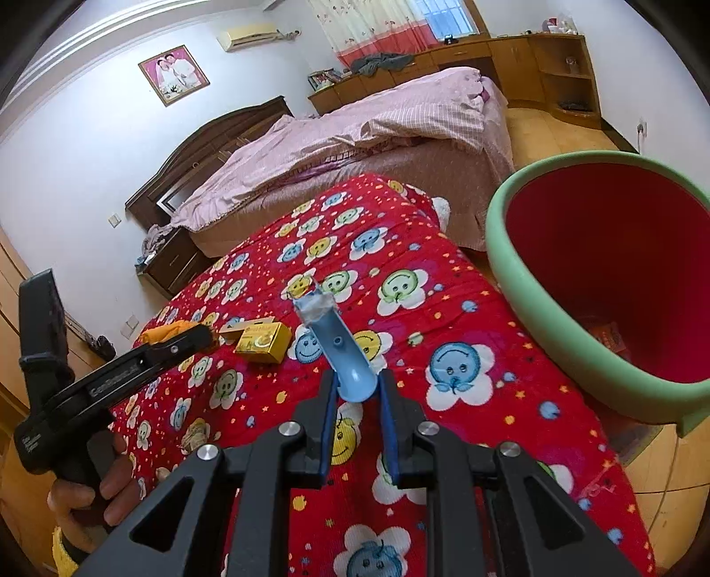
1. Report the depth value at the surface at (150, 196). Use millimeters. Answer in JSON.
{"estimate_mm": 1565}
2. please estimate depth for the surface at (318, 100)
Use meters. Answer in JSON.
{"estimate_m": 2.765}
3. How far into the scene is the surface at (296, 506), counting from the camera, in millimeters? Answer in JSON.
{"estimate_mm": 116}
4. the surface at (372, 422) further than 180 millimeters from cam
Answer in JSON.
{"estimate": false}
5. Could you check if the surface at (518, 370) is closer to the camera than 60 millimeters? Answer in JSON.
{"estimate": false}
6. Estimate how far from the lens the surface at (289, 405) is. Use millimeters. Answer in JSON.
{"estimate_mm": 164}
